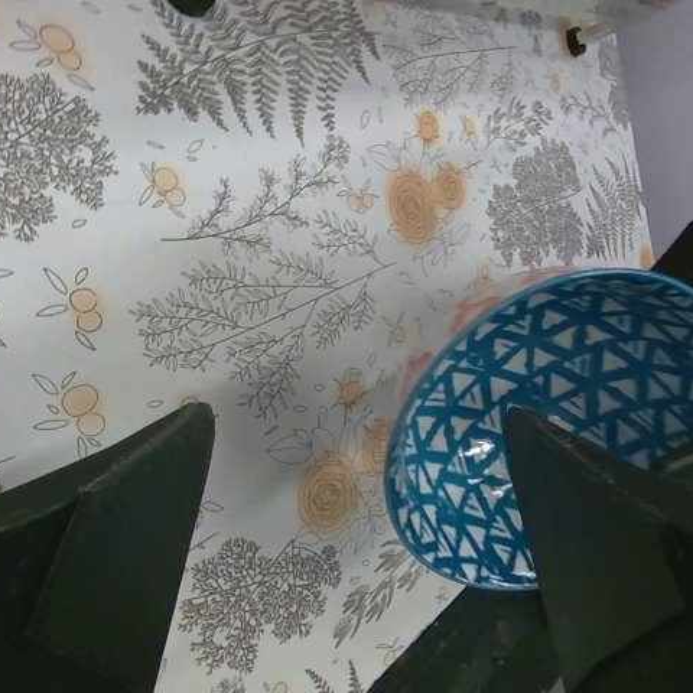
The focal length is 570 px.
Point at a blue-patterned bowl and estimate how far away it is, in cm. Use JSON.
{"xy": [622, 354], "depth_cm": 19.7}
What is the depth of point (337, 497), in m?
0.287
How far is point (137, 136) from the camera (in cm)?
22.4
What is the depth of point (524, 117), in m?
0.429
